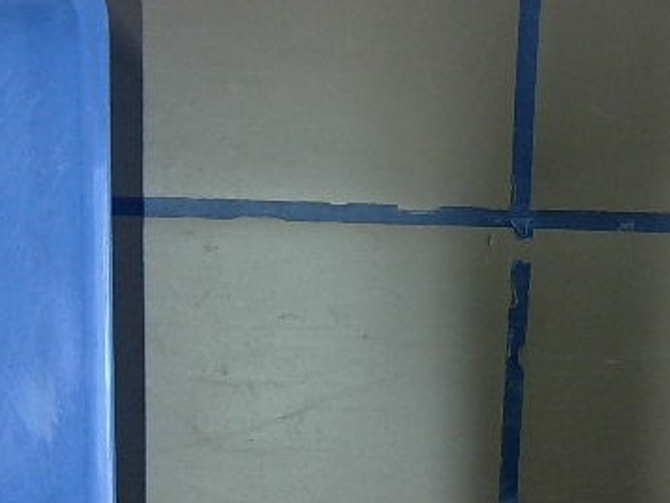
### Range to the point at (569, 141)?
42.1 centimetres

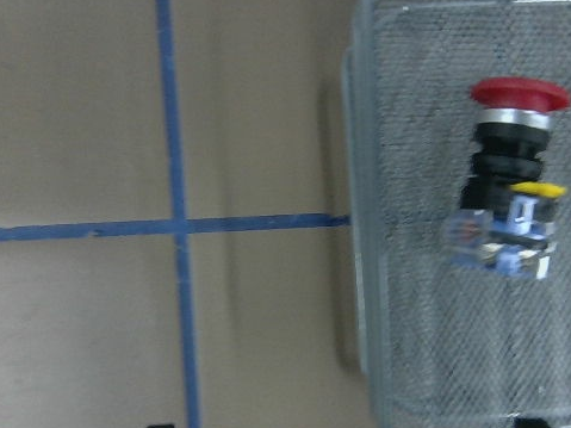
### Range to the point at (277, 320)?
39.2 centimetres

